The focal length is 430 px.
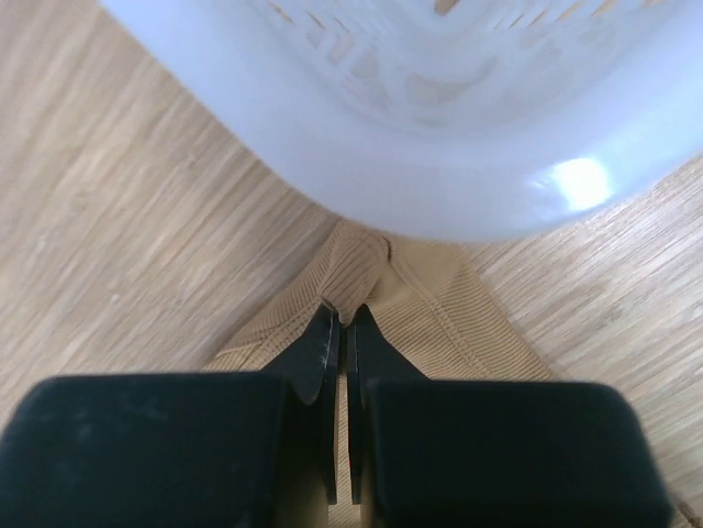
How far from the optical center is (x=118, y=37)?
16.3 centimetres

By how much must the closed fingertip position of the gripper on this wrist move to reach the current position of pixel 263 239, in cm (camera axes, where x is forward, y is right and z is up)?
(2.7, -3.4, 2.8)

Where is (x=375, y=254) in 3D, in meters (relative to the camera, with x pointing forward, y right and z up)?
(0.160, 0.008, 0.003)

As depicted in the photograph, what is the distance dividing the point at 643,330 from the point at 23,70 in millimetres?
265

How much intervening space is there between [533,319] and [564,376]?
0.03 meters

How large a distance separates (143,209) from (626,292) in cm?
19.5

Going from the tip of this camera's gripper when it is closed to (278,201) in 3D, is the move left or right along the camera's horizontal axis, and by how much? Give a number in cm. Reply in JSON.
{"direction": "left", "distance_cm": 2.7}

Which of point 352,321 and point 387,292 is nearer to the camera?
point 352,321

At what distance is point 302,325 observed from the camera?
0.564 feet

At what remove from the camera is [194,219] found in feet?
0.59

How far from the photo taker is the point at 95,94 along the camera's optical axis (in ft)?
0.56

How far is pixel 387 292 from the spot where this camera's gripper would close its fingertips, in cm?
2.6

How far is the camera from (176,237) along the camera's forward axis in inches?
7.19

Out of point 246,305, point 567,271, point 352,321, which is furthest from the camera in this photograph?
point 246,305

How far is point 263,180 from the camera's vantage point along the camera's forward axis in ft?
0.56

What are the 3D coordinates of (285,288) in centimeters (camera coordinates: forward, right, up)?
(18.1, -2.9, -1.1)

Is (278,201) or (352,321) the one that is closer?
(352,321)

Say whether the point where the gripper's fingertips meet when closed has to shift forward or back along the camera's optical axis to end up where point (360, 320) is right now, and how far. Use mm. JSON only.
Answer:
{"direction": "back", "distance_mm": 25}

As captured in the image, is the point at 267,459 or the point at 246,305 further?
the point at 246,305

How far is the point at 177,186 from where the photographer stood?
176 mm

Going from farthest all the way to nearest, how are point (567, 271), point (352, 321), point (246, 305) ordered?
point (246, 305)
point (567, 271)
point (352, 321)

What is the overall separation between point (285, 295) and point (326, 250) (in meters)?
0.03

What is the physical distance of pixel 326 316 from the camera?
0.421 feet

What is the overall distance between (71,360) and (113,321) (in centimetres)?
3.6

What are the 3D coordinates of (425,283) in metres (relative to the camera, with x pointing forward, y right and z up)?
(0.167, 0.028, -0.008)

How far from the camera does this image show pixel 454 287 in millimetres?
167

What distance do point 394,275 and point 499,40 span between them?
0.09 metres
